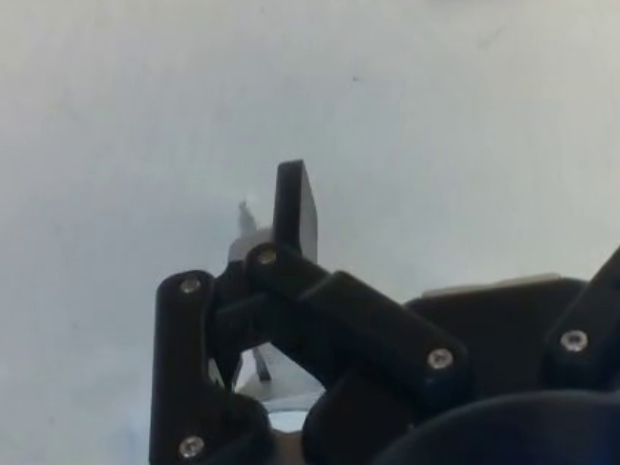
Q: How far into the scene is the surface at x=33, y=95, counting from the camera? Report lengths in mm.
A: About 479 mm
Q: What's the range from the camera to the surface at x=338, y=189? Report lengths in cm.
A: About 51.7 cm
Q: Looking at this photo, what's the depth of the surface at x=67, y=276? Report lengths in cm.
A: About 56.2 cm
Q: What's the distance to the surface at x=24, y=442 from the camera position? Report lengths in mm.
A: About 669 mm
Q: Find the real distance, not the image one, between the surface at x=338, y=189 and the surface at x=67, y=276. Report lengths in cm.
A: About 17.9 cm
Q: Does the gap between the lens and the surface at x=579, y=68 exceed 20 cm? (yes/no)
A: Yes
